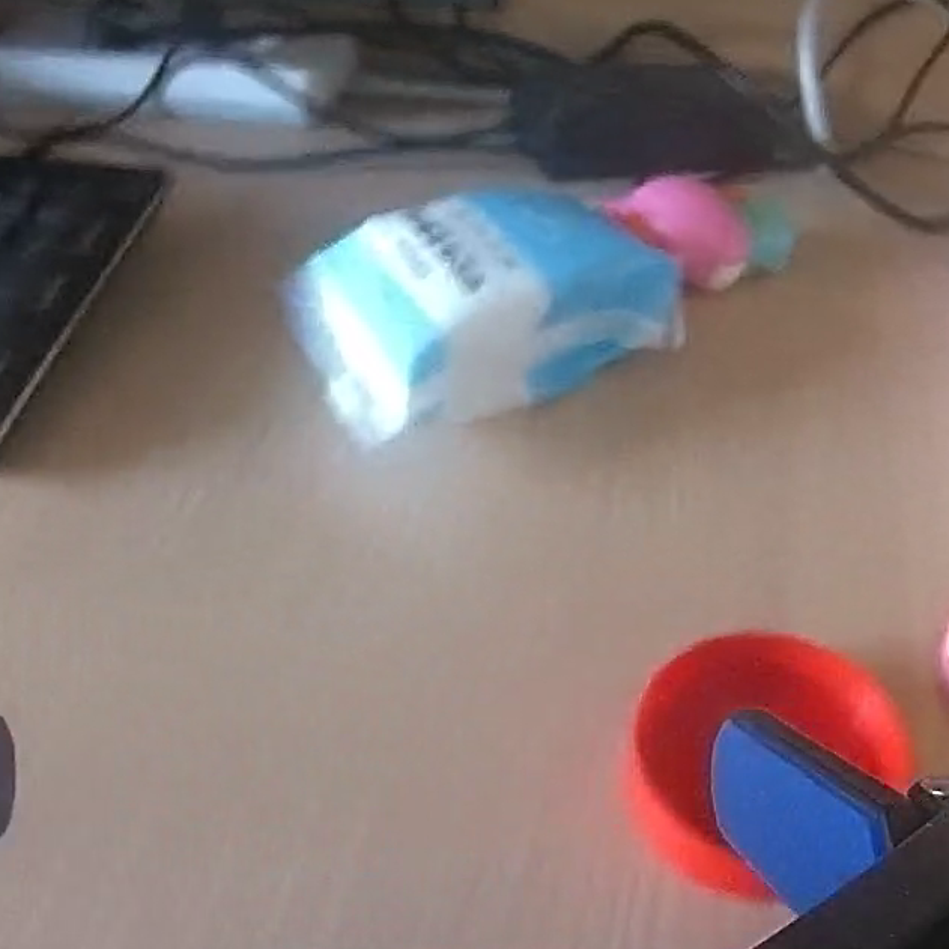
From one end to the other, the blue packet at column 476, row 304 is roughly 11 cm.
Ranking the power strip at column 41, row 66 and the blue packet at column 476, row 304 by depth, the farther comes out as the power strip.
